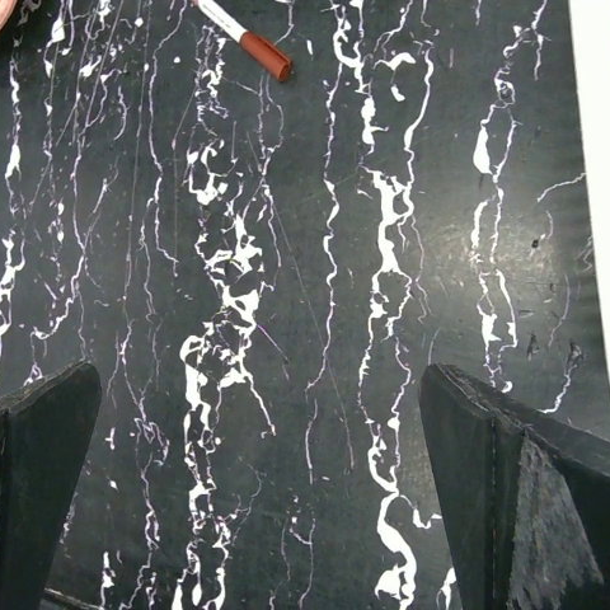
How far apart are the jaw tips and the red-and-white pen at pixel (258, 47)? Something like 11.1 in.
